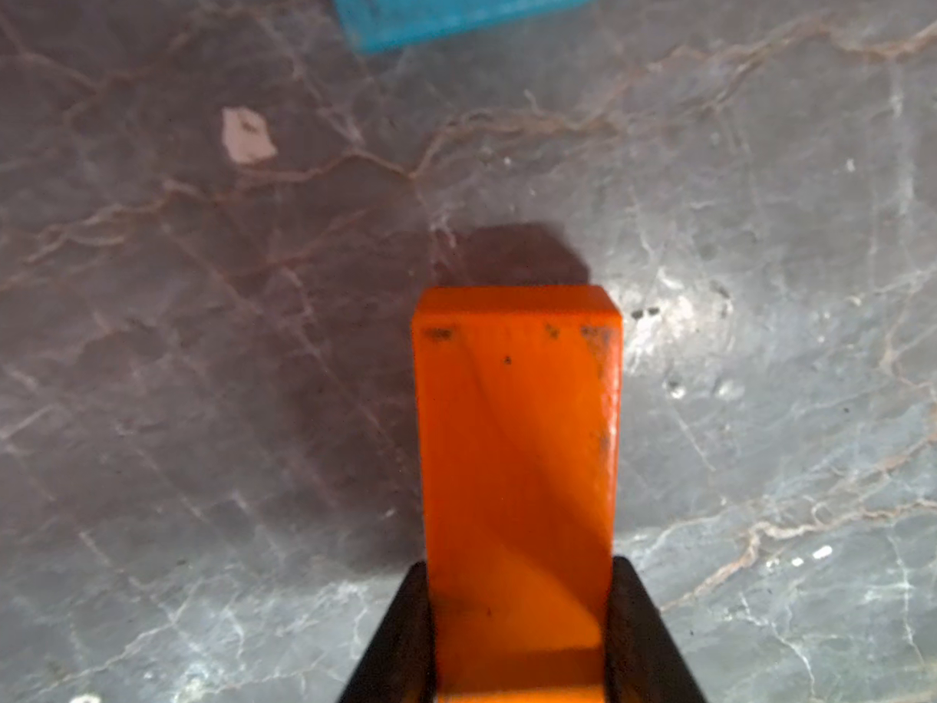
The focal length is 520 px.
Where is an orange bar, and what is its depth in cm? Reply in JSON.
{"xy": [516, 349], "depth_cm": 6.9}
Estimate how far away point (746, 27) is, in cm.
7.4
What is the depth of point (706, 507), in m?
0.11
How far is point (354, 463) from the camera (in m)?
0.09
